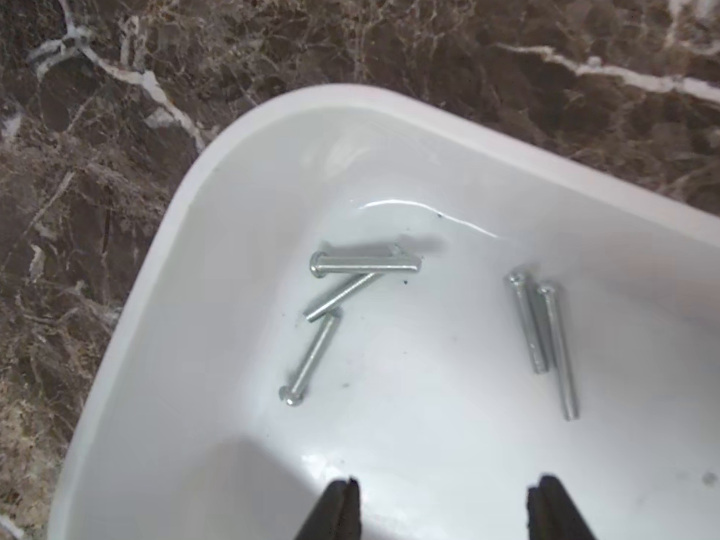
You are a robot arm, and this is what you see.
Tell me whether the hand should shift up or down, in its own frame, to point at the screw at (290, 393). Move down.
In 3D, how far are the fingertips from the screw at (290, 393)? Around 9.9 centimeters to the screw at (290, 393).
